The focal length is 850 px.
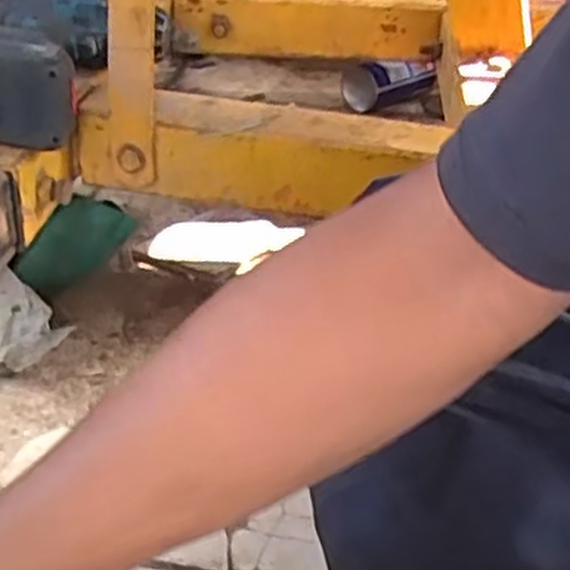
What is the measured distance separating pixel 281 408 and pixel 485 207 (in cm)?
10.3

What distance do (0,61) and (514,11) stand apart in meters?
0.485

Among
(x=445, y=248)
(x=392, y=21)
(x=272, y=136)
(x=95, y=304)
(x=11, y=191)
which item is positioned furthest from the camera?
(x=392, y=21)

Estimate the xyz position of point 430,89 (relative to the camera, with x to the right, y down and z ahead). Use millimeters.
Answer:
(208, -280, 1221)

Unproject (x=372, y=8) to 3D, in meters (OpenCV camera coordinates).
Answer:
(0.108, -0.340, 1.049)

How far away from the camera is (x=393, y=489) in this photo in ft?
1.390

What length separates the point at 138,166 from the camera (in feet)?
2.339

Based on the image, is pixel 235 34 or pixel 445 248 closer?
pixel 445 248

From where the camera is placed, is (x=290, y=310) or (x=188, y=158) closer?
(x=290, y=310)

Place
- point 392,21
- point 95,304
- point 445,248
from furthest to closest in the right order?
point 392,21 → point 95,304 → point 445,248

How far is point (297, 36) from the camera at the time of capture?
108.2 cm

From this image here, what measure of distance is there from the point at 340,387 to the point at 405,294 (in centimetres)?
4.2

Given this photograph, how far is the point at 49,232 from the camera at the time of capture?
27.51 inches

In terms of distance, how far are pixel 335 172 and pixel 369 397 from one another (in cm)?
39.7

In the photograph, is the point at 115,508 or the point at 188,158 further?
the point at 188,158

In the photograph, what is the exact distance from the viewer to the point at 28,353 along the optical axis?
0.651m

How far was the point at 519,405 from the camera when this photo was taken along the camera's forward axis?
0.397 meters

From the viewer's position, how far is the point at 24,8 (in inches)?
29.71

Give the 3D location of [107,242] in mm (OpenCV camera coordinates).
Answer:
(-162, -38, 768)

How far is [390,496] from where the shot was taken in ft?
1.393

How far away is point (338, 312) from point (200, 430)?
0.069 m

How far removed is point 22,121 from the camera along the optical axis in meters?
0.621

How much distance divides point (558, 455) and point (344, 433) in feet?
0.397
